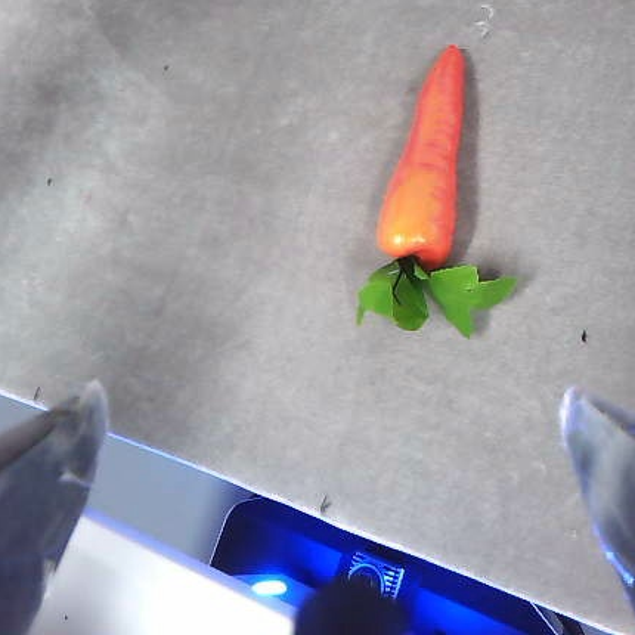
Question: The carrot at pixel column 424, row 170, left or right of the fingertips, and how much (m)? Tell me briefly.
Answer: 0.046 m to the right, roughly.

Question: how far do the fingers have to go forward to get to the carrot at pixel column 424, row 170
(Unit: m) Tell me briefly.
Answer: The carrot at pixel column 424, row 170: 0.239 m.

